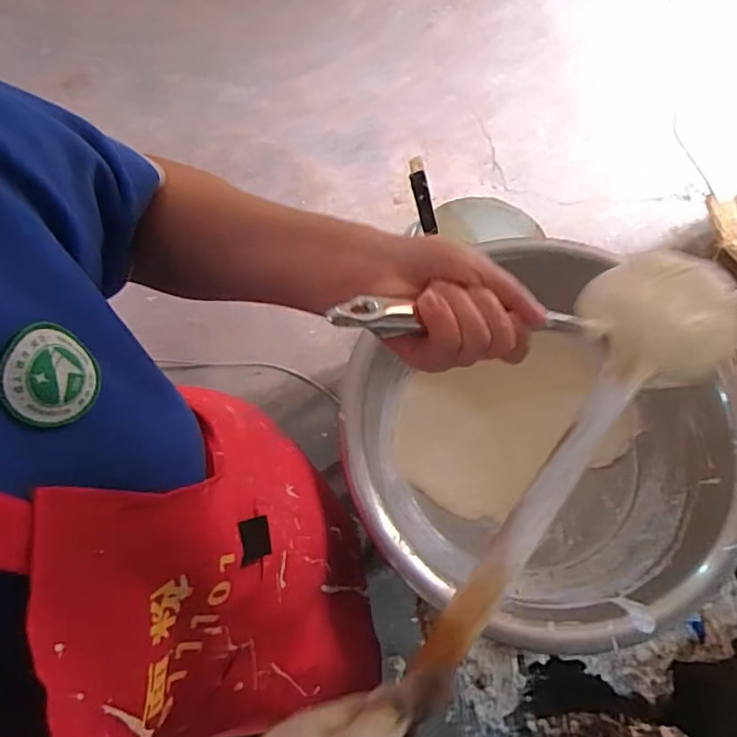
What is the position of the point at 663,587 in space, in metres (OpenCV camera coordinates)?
(0.339, 0.252, 0.662)

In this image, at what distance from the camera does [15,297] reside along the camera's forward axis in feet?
0.803

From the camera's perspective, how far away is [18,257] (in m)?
0.246

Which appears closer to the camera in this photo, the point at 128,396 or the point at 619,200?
the point at 128,396

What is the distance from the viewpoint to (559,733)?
2.407 feet

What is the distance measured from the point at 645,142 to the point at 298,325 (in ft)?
3.992

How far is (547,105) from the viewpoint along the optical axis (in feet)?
6.062

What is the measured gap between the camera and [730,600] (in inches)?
30.77

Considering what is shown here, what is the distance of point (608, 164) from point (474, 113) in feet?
1.453

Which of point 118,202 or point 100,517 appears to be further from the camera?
point 118,202

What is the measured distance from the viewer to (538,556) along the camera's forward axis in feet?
2.719

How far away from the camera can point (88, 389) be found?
0.271 m

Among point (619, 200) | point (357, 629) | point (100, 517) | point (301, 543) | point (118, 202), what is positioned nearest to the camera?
point (100, 517)

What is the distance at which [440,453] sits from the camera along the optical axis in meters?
0.860

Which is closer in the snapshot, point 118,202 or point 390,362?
point 118,202

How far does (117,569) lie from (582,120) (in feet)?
6.349

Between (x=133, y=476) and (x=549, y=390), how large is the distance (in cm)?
67.6

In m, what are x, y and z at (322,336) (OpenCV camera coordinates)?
(-0.127, -0.089, 1.585)

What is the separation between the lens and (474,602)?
1.309 ft

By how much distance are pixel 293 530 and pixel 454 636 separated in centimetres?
23.1

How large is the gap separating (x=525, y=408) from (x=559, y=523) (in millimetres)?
173

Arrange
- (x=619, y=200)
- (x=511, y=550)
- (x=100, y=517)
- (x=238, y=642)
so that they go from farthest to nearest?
(x=619, y=200) → (x=238, y=642) → (x=511, y=550) → (x=100, y=517)

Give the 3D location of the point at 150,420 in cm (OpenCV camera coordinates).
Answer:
(-11.6, 2.8, 31.2)
